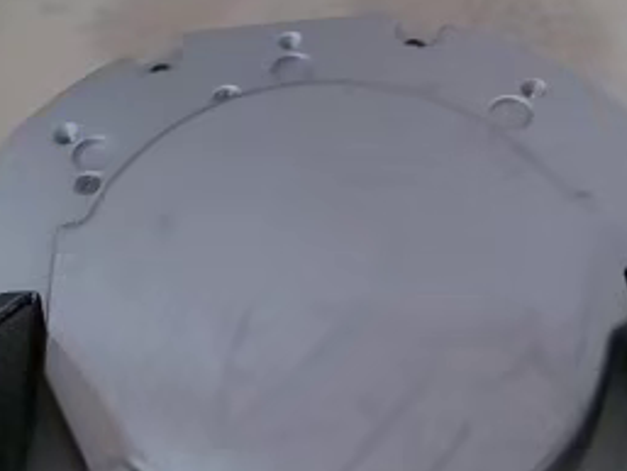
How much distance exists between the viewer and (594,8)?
16.8 cm

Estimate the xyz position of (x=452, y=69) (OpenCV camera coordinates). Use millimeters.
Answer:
(16, -19, 114)

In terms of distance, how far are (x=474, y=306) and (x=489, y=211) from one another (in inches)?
0.45

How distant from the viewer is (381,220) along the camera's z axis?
0.098 meters

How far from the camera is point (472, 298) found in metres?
0.093

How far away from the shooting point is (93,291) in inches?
3.69

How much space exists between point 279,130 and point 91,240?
0.076ft

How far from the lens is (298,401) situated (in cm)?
8.6

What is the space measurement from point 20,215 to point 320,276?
33 mm

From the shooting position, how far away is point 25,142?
0.351ft

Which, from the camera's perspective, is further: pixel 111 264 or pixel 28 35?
pixel 28 35

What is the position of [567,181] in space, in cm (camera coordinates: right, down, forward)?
(2.7, -0.6, 10.7)

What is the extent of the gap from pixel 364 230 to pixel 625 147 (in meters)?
0.033

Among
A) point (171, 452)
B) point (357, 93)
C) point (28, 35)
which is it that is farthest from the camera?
point (28, 35)

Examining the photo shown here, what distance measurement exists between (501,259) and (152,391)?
0.036 meters

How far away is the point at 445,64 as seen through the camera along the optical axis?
0.115m

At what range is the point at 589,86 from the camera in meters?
0.113

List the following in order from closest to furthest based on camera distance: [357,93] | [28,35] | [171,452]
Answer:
[171,452] < [357,93] < [28,35]

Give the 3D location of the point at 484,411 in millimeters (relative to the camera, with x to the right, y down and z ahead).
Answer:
(15, 15, 86)

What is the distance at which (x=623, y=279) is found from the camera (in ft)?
0.317

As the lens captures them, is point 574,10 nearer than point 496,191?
No

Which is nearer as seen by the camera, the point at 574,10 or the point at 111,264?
the point at 111,264
